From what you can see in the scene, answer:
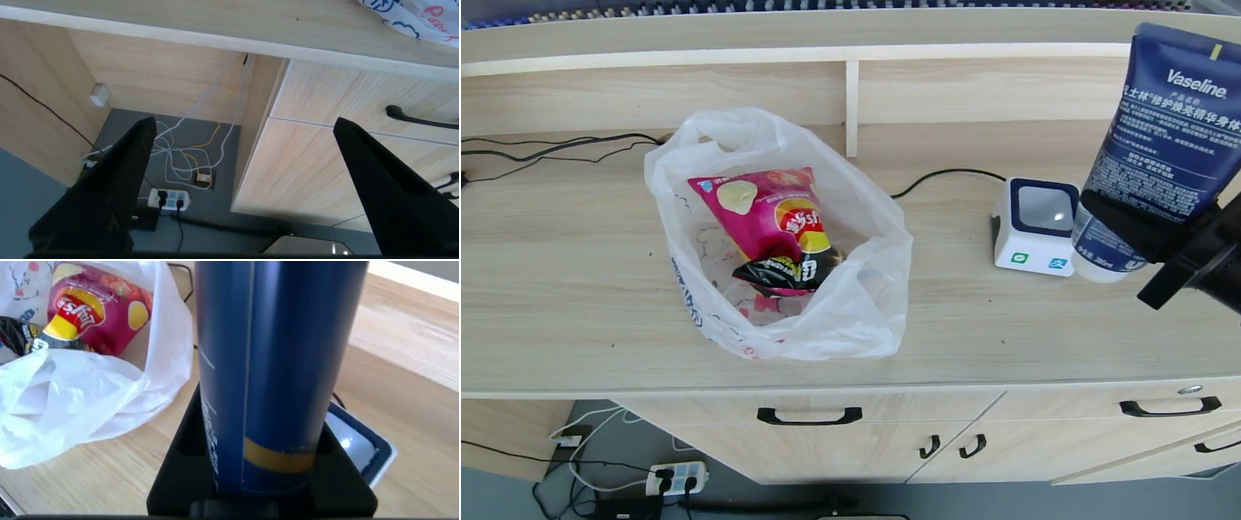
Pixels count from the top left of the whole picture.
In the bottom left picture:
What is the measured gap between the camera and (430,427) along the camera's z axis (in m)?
0.383

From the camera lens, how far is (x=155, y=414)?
1.008 ft

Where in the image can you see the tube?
(281, 347)

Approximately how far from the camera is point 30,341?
0.279 meters

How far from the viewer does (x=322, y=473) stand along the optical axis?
73mm

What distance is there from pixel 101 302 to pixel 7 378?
0.132m

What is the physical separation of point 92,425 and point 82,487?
6.8 cm

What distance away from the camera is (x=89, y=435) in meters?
0.254

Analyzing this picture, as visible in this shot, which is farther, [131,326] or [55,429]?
[131,326]

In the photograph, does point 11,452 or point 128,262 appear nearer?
point 11,452

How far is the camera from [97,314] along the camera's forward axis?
29.7cm

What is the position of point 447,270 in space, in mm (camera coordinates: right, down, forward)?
(257, -140, 299)

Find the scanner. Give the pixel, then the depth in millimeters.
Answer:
[365, 444], 256 millimeters

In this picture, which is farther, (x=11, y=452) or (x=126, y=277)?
(x=126, y=277)

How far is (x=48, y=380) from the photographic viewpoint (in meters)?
0.228

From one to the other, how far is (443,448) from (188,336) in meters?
0.386

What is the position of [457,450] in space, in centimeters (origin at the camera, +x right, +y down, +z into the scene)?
(32.0, 8.4, 36.0)

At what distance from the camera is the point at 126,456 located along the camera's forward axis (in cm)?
28.8

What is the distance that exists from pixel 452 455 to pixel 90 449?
0.469 m
